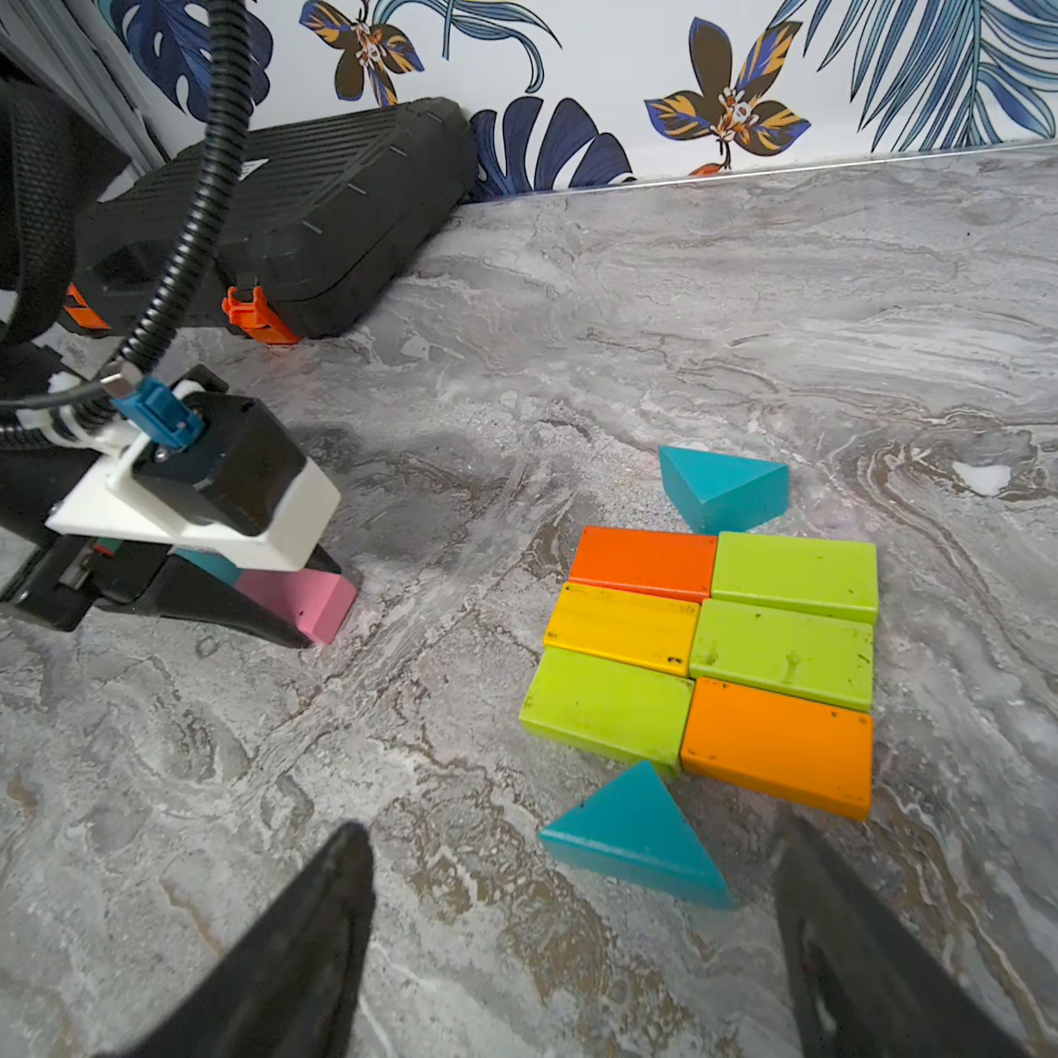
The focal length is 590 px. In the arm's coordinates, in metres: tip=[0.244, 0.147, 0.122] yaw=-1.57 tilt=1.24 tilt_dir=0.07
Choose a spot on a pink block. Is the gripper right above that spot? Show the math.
Pink block: pixel (308, 596)
Going straight down, the gripper lands at: (661, 980)
Offset right in the picture ≈ -0.154 m
Offset up in the picture ≈ 0.141 m
Picture right, in the arm's axes = (cos(yaw), sin(yaw)) = (cos(-1.57), sin(-1.57)) = (0.001, -1.000)
Picture up, in the arm's axes = (-sin(yaw), cos(yaw)) = (1.000, 0.001)
Move = offset right × picture right + offset up × picture up = -0.154 × (0.001, -1.000) + 0.141 × (1.000, 0.001) = (0.141, 0.154) m
New position = tip + move = (0.244, 0.147) + (0.141, 0.154) = (0.385, 0.301) m
Length of the move = √(0.141² + 0.154²) = 0.209 m
Lined up (within 0.02 m)? 0.209 ≥ 0.02, so no
